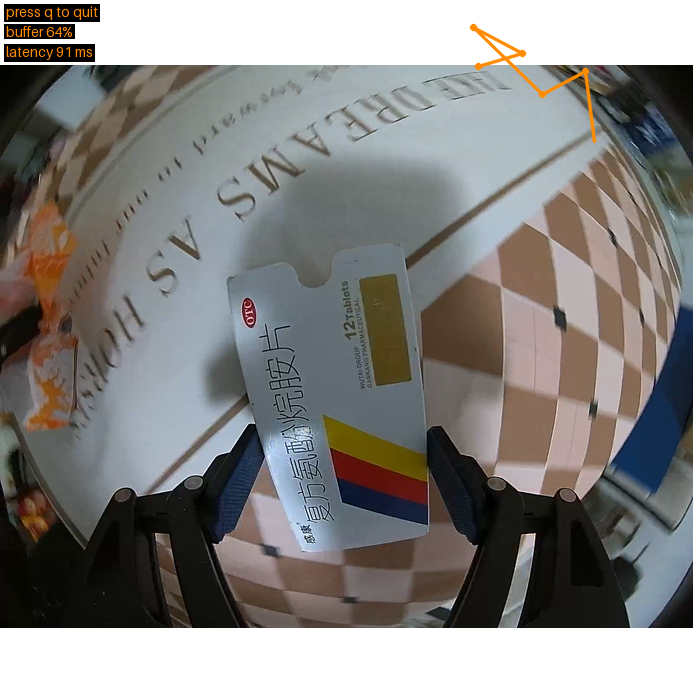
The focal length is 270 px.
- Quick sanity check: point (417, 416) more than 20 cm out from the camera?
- no
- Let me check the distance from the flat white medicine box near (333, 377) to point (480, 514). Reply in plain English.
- I'd say 6.4 cm.
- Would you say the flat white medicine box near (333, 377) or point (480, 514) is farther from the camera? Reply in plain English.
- I think the flat white medicine box near (333, 377).
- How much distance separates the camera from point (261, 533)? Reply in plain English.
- Close to 12.3 cm.
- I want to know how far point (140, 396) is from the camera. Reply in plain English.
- Estimated at 11.5 cm.
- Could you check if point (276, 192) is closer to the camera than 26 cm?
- yes
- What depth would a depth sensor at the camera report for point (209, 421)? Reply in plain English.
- Estimated at 11.9 cm.
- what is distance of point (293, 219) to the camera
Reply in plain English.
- It's 11.3 cm away.
